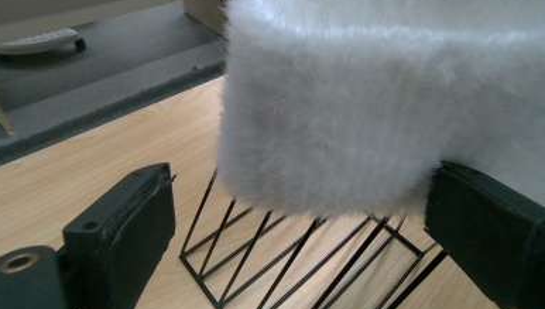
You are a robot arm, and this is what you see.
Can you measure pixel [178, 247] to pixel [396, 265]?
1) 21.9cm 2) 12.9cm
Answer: 1) 21.9cm
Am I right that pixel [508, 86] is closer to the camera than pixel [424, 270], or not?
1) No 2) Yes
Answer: 2) Yes
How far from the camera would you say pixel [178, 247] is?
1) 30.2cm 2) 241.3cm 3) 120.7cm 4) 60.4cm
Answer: 1) 30.2cm
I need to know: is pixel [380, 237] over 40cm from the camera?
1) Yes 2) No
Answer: 2) No
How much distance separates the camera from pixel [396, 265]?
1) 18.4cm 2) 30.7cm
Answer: 2) 30.7cm
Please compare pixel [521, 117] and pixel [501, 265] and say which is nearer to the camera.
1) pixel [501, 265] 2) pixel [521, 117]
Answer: 1) pixel [501, 265]
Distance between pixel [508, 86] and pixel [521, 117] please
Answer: 1.4cm
